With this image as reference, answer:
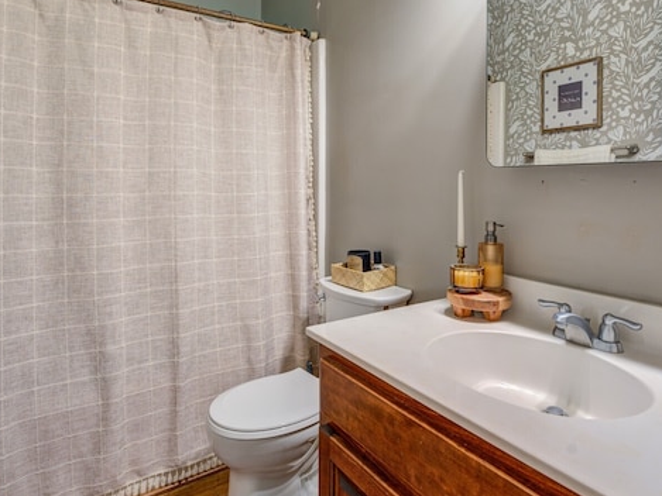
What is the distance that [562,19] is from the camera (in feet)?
3.23

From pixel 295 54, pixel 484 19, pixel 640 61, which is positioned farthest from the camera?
pixel 295 54

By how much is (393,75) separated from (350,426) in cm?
121

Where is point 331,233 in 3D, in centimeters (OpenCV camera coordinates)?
(1, -7, 203)

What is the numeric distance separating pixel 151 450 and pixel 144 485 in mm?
133

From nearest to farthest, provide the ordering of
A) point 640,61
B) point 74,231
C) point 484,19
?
point 640,61 → point 484,19 → point 74,231

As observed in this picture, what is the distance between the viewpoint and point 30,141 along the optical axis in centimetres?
154

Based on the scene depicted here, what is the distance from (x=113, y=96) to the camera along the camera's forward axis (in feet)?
5.41

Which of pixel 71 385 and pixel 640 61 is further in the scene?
pixel 71 385

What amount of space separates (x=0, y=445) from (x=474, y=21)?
6.70 feet

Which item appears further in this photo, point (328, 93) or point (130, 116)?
point (328, 93)

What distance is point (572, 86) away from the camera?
0.97 m

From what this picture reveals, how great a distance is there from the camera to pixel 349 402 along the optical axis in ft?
3.06

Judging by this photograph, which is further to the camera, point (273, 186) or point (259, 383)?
point (273, 186)

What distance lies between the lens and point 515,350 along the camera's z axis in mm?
1002

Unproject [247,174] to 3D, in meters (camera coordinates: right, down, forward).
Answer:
(-0.35, -0.32, 1.90)

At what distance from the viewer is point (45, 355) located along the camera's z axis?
5.27ft

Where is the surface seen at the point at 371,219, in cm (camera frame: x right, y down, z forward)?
(17, -12, 173)

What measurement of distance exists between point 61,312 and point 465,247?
1.41 metres

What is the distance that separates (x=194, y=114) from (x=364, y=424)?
1414mm

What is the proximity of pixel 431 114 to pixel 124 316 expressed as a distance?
1.34 metres

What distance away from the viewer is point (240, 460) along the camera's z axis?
136cm

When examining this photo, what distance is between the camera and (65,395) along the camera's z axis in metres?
1.65
